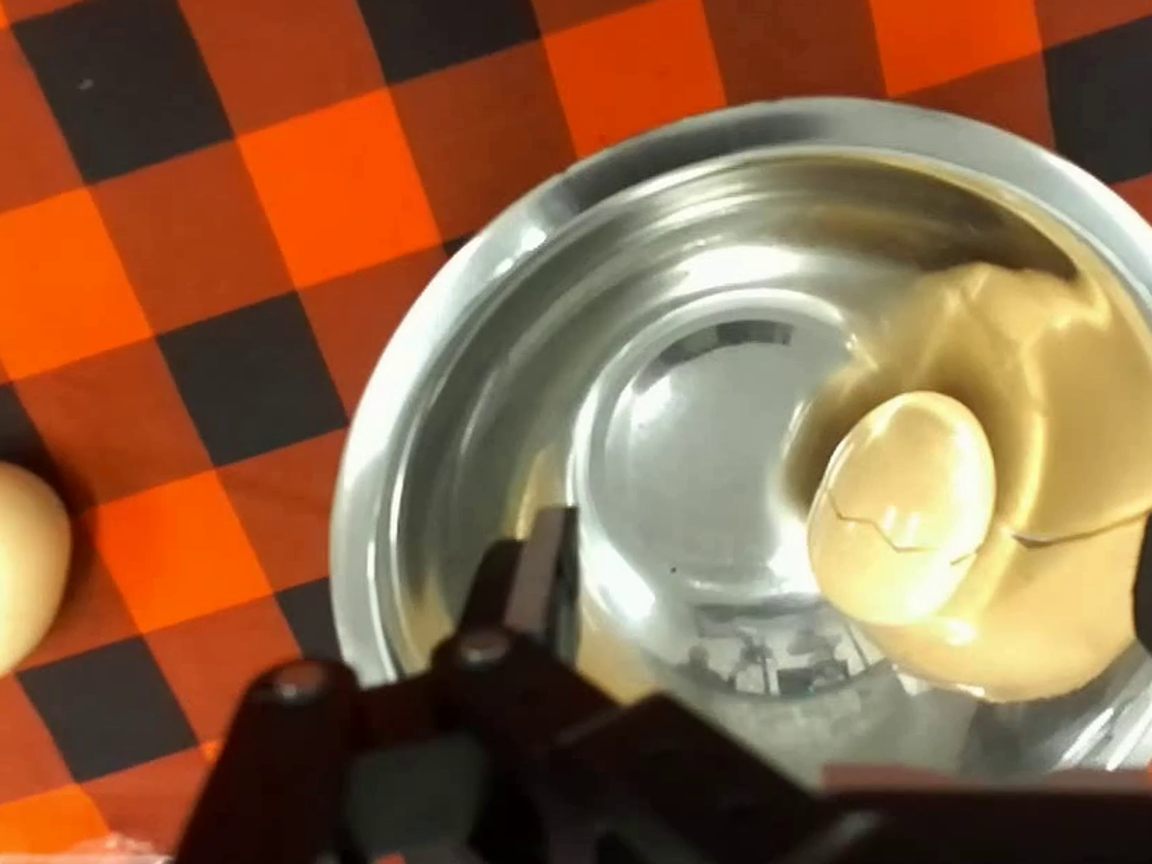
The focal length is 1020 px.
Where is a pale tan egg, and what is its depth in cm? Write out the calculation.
Pixel: (900, 503)
Opposite edges: (845, 612), (961, 403)
Span in the image = sqrt((961 - 845)**2 + (612 - 403)**2) = 239 px
Physical span ~ 6.5 cm
Distance from the camera = focal length * physical span / span in the image = 1020 * 6.5 / 239 = 27.7 cm
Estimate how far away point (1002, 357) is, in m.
0.259
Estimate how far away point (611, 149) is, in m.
0.191
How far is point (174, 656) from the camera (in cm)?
30.2
